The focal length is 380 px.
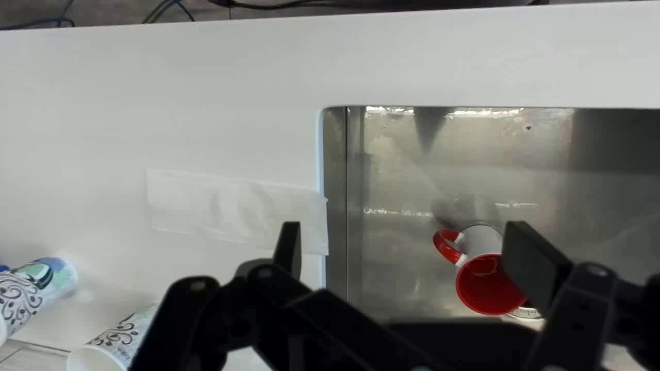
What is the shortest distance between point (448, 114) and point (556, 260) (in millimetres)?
410

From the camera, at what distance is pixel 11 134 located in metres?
0.508

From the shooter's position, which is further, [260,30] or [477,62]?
[260,30]

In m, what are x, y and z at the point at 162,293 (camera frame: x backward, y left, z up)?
(-0.522, 0.235, -0.147)

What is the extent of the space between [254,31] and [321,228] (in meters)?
0.219

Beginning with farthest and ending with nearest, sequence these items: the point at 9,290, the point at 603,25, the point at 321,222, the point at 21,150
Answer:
the point at 21,150 > the point at 9,290 > the point at 321,222 > the point at 603,25

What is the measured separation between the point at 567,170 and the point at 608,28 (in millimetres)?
239

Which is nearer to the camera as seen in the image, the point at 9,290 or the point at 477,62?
the point at 477,62

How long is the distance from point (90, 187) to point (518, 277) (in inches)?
20.85

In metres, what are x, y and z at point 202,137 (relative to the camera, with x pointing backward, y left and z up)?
(-0.435, 0.149, 0.058)

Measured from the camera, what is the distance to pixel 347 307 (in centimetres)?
9.2

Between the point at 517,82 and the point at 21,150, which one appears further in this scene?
the point at 21,150

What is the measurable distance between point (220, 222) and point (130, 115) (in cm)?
16.6

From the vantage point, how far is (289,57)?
15.09 inches

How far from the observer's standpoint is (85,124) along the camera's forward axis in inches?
18.61

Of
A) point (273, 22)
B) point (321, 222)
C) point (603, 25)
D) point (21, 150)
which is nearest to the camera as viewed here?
point (603, 25)

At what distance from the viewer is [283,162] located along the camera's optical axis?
0.418 metres

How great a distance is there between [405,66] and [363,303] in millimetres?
415

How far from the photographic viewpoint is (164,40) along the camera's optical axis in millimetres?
412

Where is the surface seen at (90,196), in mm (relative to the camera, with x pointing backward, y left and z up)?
(-505, 323, -12)

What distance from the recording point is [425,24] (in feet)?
1.124

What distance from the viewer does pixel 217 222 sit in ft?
1.518

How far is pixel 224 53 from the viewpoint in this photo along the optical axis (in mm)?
399
